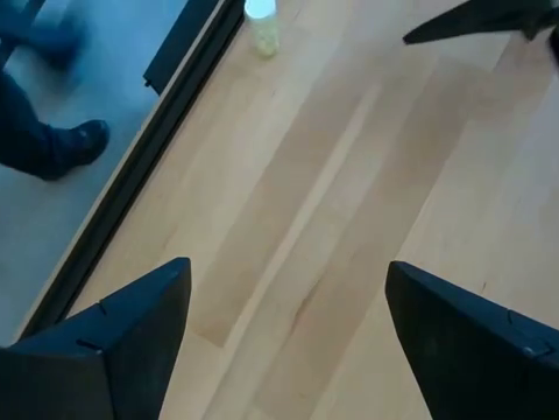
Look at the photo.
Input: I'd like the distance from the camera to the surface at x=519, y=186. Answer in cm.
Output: 34.2
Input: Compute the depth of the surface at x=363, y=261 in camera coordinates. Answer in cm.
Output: 34.1
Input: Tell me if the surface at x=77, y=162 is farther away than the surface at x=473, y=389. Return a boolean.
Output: true
